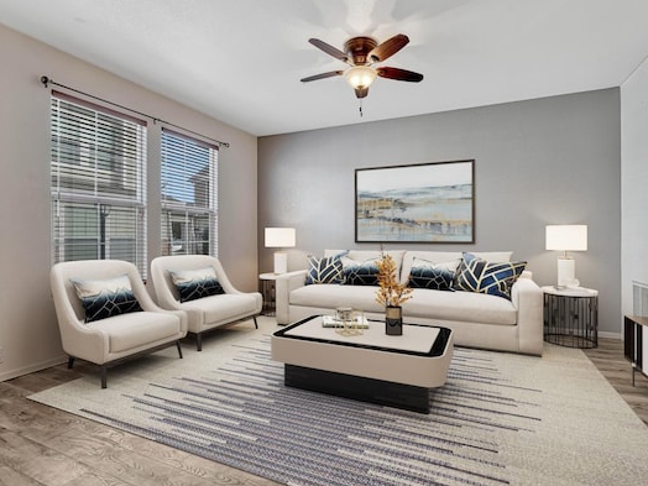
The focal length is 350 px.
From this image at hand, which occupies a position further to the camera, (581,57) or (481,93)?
(481,93)

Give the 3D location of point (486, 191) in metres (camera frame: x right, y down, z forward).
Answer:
(2.05, -0.65, 4.33)

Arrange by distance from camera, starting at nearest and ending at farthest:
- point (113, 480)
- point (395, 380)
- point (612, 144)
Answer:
point (113, 480), point (395, 380), point (612, 144)

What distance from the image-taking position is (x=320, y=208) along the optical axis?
212 inches

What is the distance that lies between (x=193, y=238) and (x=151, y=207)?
740 mm

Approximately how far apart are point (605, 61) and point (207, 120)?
4.51 metres

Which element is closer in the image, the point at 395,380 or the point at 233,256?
the point at 395,380

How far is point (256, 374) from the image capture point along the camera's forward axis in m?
2.92

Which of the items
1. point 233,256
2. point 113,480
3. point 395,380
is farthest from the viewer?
point 233,256

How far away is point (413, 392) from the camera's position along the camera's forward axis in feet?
7.46

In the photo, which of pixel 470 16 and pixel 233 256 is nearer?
pixel 470 16

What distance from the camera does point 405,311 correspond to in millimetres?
3693

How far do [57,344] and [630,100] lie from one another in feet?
19.4

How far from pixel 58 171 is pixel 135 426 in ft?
7.82

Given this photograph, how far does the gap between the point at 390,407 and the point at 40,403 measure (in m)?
2.36

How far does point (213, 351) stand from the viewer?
3506mm

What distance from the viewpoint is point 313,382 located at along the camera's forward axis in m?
2.60

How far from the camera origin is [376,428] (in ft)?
6.84

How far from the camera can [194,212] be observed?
15.4 feet

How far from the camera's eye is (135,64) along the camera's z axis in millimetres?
3431

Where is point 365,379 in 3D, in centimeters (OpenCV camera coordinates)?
(29, 93, 242)

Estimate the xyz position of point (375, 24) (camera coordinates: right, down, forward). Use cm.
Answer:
(39, -166, 264)

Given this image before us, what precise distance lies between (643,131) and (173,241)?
5060 mm
